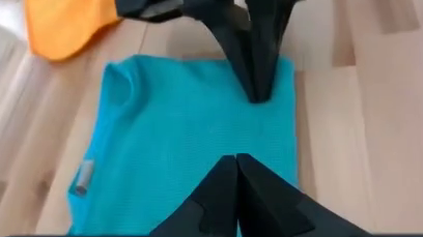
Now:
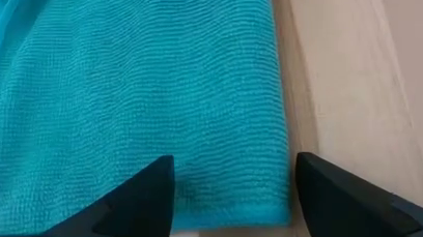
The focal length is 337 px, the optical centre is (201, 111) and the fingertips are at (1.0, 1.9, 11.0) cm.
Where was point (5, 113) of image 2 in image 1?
[117, 183]
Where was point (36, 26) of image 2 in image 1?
[138, 124]
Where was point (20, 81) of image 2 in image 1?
[123, 161]
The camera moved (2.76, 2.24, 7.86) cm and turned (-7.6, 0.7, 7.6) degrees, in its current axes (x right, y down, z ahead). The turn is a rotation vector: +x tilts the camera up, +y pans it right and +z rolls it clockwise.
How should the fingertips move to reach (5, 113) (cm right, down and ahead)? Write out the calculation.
In image 1: (117, 183)
Lens distortion: small
Without the rotation = (117, 183) rotated by (7.6, -0.7, -7.6) degrees = (122, 148)
Parallax in x = 122 - 5 = 117 px
Pixels from centre = 122 - 201 = -79 px
Depth = (focal length × move right - pixels from centre × move ahead) / parallax = (337 × 2.76 - (-79) × 7.86) / 117 = (930.12 - (-620.94)) / 117 = 1551.06 / 117 = 13.3 cm
Right of the camera = (x - centre x) × depth / focal length = (5 - 201) × 13.3 / 337 = -7.7 cm
Down from the camera = (y - centre y) × depth / focal length = (113 - 111) × 13.3 / 337 = 0.1 cm
From the fingertips = (right, down, depth) - fingertips = (-7.7, 0.1, 13.3) - (1.0, 1.9, 11.0) = (-8.7, -1.8, 2.3) cm
Is that point where the fingertips would close? no
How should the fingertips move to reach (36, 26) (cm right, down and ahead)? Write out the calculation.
In image 1: (138, 124)
Lens distortion: small
Without the rotation = (138, 124) rotated by (7.6, -0.7, -7.6) degrees = (133, 88)
Parallax in x = 133 - 36 = 97 px
Pixels from centre = 133 - 201 = -68 px
Depth = (focal length × move right - pixels from centre × move ahead) / parallax = (337 × 2.76 - (-68) × 7.86) / 97 = (930.12 - (-534.48)) / 97 = 1464.6 / 97 = 15.1 cm
Right of the camera = (x - centre x) × depth / focal length = (36 - 201) × 15.1 / 337 = -7.4 cm
Down from the camera = (y - centre y) × depth / focal length = (26 - 111) × 15.1 / 337 = -3.8 cm
From the fingertips = (right, down, depth) - fingertips = (-7.4, -3.8, 15.1) - (1.0, 1.9, 11.0) = (-8.4, -5.7, 4.1) cm
Is that point where the fingertips would close? no
